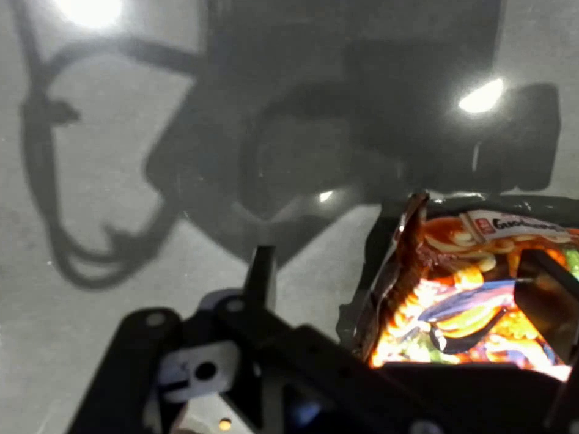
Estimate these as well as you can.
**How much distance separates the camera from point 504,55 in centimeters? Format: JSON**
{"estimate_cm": 17.7}

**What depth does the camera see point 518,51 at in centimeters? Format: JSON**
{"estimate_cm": 17.6}

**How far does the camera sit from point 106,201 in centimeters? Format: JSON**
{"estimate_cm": 19.5}

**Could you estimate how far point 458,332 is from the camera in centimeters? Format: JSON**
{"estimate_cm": 17.1}

